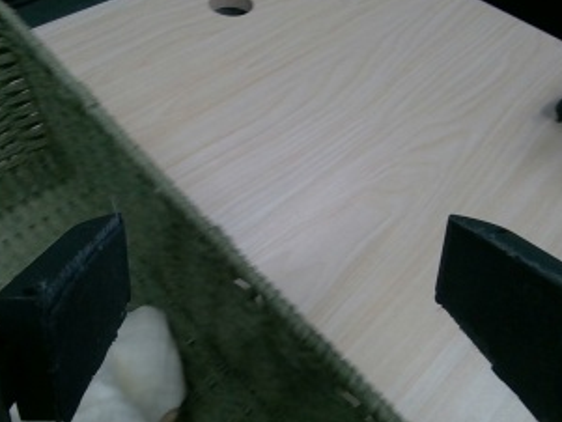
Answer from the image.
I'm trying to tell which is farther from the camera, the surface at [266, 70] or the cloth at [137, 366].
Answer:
The surface at [266, 70]
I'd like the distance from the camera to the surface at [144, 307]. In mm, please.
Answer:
226 millimeters
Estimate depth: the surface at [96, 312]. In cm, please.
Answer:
7.7 centimeters
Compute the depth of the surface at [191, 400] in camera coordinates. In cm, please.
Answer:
22.1 centimeters
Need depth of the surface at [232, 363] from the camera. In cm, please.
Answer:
22.1 centimeters
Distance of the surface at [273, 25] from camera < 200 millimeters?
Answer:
No
